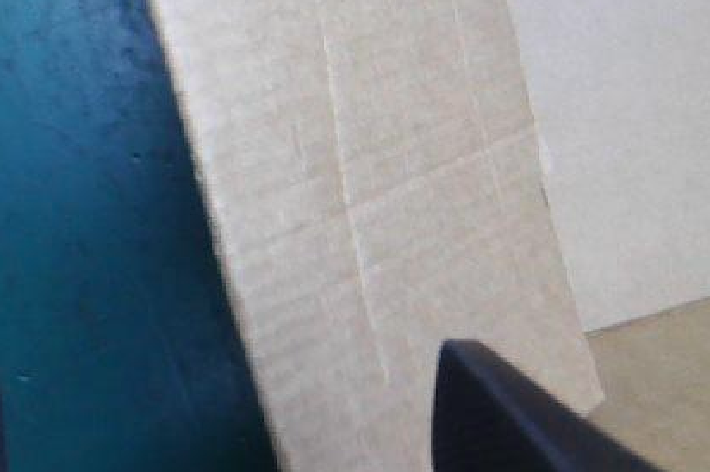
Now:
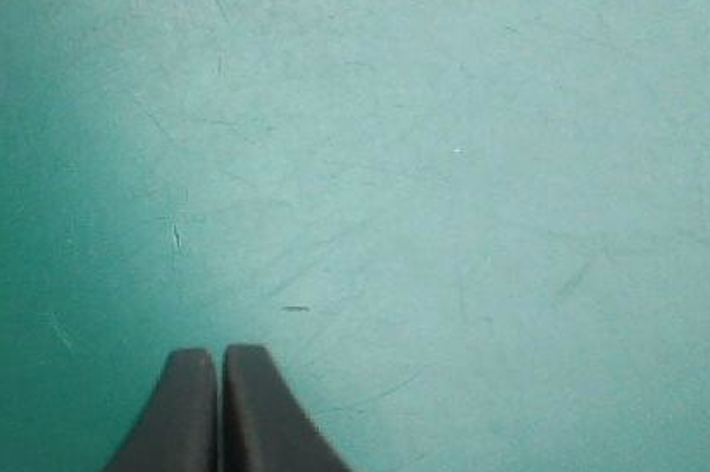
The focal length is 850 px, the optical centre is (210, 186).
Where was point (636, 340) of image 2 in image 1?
out of view
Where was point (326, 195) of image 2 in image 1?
out of view
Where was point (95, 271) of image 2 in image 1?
out of view
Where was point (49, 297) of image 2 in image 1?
out of view
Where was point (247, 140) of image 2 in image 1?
out of view
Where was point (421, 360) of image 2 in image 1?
out of view
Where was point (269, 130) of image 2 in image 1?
out of view
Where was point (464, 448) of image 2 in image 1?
out of view
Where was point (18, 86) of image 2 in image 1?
out of view
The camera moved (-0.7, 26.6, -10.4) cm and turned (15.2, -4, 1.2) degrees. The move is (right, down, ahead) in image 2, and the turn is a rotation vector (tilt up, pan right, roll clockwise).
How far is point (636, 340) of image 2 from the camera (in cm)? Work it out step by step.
Match in image 1: out of view, so can't triangulate
Depth by eye ≈ 30.1 cm
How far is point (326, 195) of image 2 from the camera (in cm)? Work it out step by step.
Match in image 1: out of view, so can't triangulate
Depth by eye ≈ 31.6 cm
